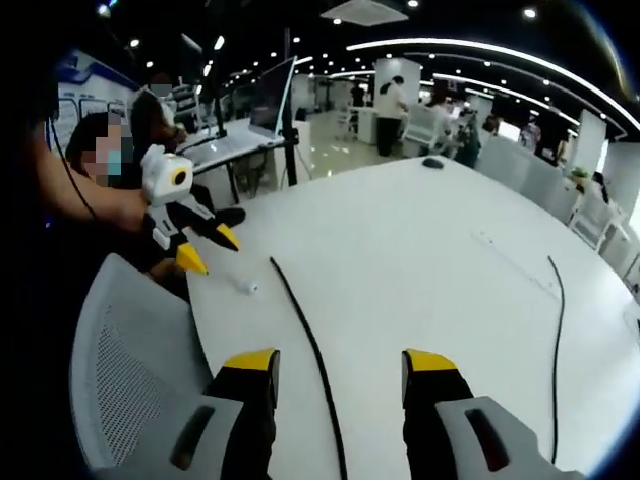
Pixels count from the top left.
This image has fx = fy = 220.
Question: Let me know the depth of the gland at (248, 286).
Answer: It's roughly 33.7 cm from the lens.

Question: From where this photo was taken, how far away is pixel (492, 262)?
Answer: Depth: 34.4 cm.

Question: What's the camera depth reading for pixel (220, 266)?
Answer: Estimated at 37.7 cm.

Question: How far does the camera sit from pixel (308, 285)?
Answer: Estimated at 33.7 cm.

